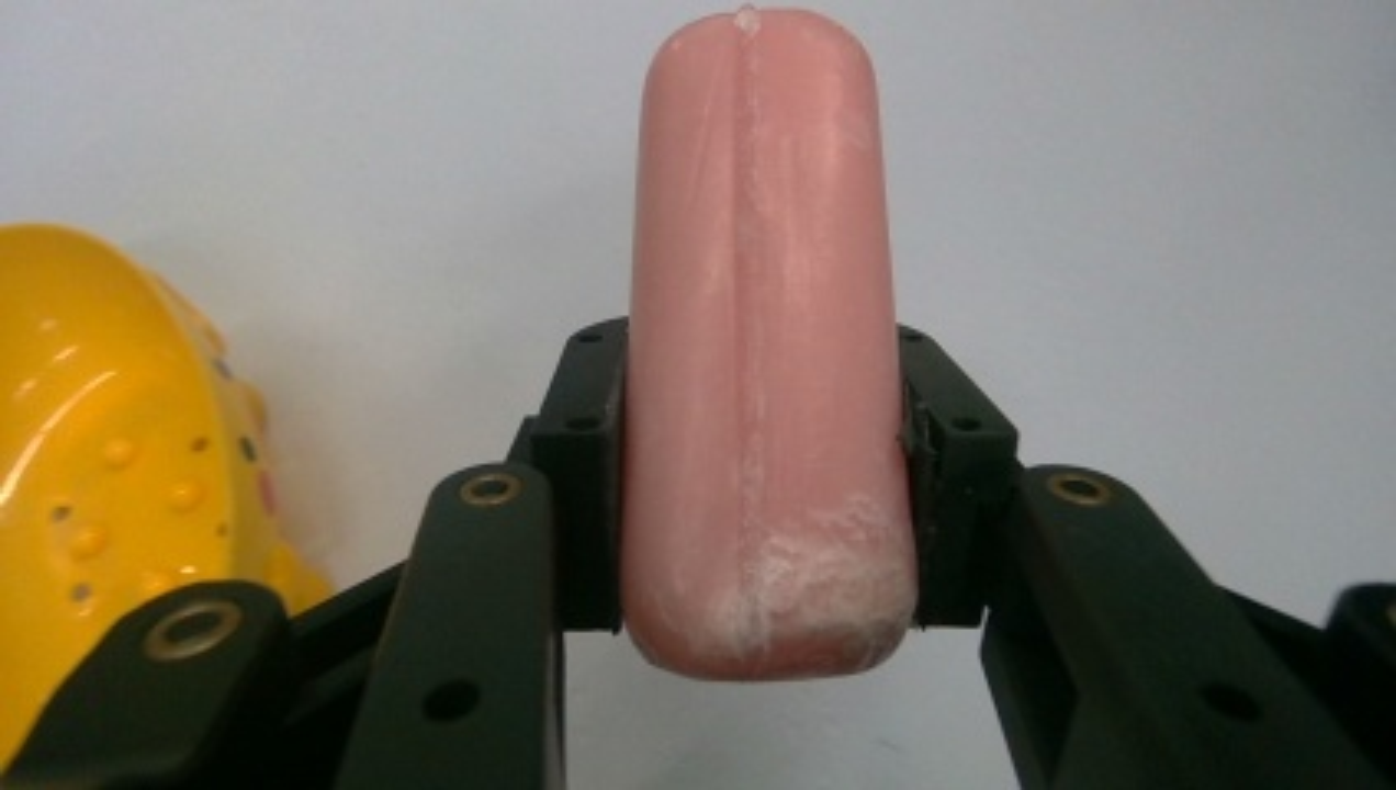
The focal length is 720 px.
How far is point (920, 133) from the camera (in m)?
0.254
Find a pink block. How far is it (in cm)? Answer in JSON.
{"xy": [768, 554], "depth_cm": 7.8}
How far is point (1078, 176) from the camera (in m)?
0.249
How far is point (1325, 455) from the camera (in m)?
0.212
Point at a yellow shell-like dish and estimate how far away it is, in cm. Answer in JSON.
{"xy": [136, 501], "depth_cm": 16.6}
